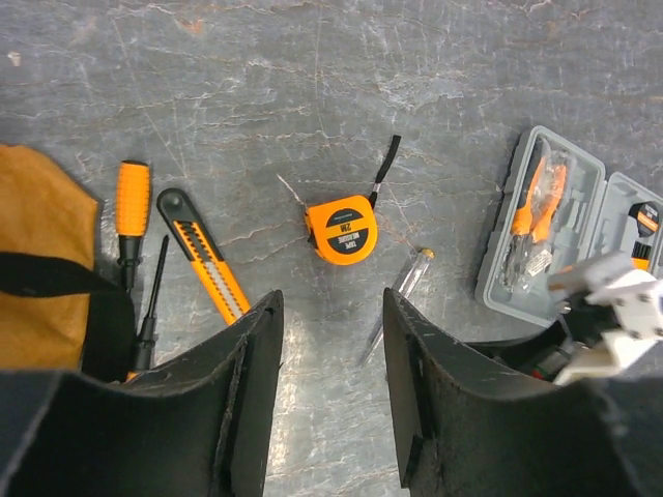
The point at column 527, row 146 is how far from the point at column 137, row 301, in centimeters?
I get 40.0 cm.

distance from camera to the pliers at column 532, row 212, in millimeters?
Its depth is about 424 mm.

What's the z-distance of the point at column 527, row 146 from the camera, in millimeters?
Roughly 421 mm.

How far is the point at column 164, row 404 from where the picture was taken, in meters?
I'd say 0.047 m.

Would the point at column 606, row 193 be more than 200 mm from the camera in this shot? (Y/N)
Y

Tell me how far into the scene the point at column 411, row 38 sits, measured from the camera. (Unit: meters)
0.393 m or so.

